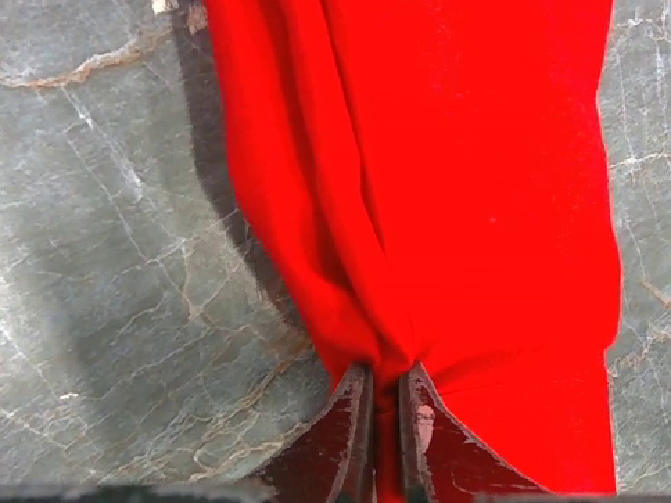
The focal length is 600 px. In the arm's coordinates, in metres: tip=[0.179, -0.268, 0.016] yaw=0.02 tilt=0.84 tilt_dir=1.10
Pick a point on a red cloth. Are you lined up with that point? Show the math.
Red cloth: at (408, 74)
Going straight down, the gripper lands at: (372, 367)
Error right in the picture ≈ 0.000 m
Error up in the picture ≈ 0.070 m
Picture right, in the arm's axes = (cos(yaw), sin(yaw)) = (cos(0.02), sin(0.02)) = (1.000, 0.020)
Picture up, in the arm's axes = (-sin(yaw), cos(yaw)) = (-0.020, 1.000)
Move = error right · picture right + error up · picture up = 0.000 · (1.000, 0.020) + 0.070 · (-0.020, 1.000) = (-0.001, 0.070) m
Goal = tip + move = (0.179, -0.268) + (-0.001, 0.070) = (0.178, -0.198) m
Length of the move = √((-0.001)² + 0.070²) = 0.070 m
Lined up (within 0.02 m)? 0.070 ≥ 0.02, so no
